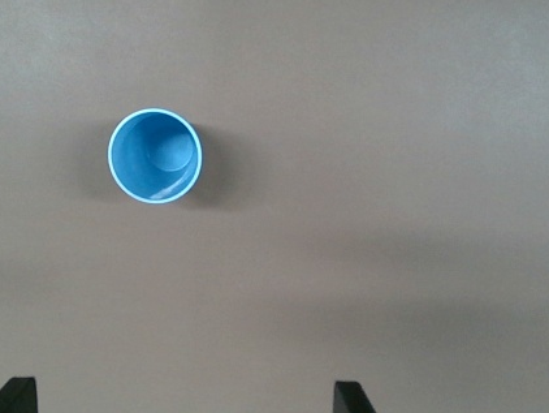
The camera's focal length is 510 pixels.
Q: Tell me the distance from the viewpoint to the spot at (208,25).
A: approx. 19.4 in
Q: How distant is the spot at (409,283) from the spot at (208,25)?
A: approx. 13.4 in
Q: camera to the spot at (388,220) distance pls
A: approx. 21.4 in
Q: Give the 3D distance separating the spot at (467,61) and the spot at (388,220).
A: approx. 6.9 in
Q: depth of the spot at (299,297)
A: approx. 21.7 in
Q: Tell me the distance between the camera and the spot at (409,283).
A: approx. 21.9 in
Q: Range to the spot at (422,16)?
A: approx. 20.1 in
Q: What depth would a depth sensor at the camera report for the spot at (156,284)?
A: approx. 21.1 in
